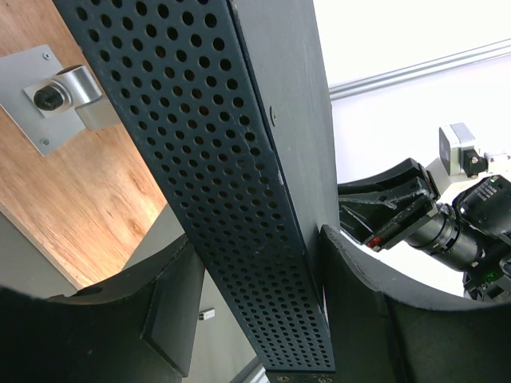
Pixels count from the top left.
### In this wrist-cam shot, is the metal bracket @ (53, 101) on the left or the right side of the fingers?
Left, no doubt.

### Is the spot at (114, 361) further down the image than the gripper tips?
Yes.

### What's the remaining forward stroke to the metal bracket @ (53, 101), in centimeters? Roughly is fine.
Roughly 19 cm ahead of the tips.

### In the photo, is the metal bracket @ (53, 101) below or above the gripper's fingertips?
In the photo, the metal bracket @ (53, 101) is above the gripper's fingertips.

